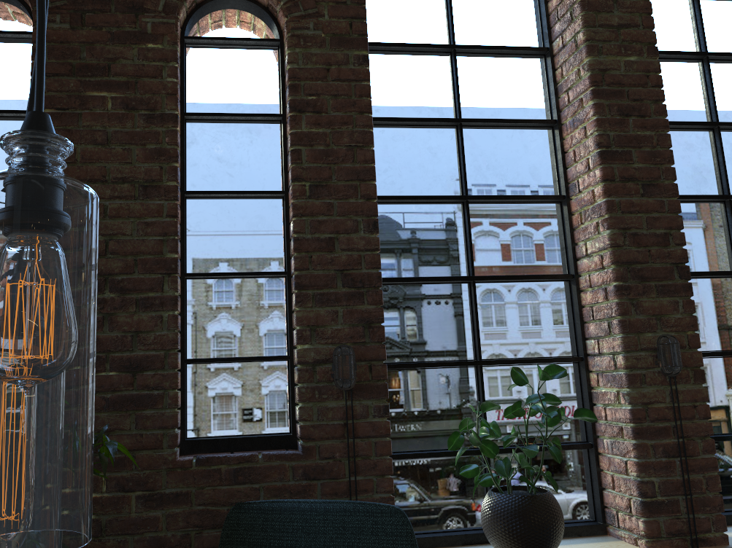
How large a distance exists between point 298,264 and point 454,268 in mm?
741

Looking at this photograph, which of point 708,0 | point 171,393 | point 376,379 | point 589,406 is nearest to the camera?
point 171,393

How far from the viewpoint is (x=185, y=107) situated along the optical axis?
242cm

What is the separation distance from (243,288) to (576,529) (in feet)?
5.21

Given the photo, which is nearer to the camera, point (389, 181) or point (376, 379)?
point (376, 379)

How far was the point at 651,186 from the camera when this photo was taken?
263 centimetres

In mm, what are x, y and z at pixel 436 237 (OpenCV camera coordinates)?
(288, -154, 2710)

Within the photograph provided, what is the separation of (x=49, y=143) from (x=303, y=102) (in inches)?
81.3

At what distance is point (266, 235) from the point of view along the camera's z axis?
94.8 inches

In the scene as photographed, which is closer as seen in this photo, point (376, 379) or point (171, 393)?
point (171, 393)

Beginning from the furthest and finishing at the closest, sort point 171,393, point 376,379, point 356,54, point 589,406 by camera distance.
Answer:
point 589,406 → point 356,54 → point 376,379 → point 171,393

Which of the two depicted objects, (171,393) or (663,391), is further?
(663,391)

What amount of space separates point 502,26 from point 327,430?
6.41 feet

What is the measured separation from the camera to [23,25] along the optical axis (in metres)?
2.33

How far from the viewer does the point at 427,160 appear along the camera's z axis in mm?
2758

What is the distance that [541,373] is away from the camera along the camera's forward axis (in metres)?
2.29

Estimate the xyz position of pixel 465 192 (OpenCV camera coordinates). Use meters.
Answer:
(0.41, -0.35, 2.74)

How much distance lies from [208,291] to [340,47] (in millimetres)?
1054

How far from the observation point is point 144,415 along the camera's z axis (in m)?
2.08

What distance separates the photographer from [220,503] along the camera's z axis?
2090 mm

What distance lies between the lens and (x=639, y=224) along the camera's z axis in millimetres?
2586

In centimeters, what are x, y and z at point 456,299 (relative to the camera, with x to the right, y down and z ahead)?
(37, 10, 269)

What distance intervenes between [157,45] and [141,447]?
1.43 m
